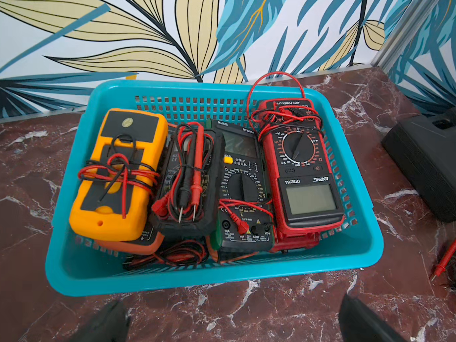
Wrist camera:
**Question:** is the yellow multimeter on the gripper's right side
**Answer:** No

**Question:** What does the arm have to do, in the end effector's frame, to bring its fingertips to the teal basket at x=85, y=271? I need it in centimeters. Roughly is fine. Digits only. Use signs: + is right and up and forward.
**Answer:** (-15, -9, 10)

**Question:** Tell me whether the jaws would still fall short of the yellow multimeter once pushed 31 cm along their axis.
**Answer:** No

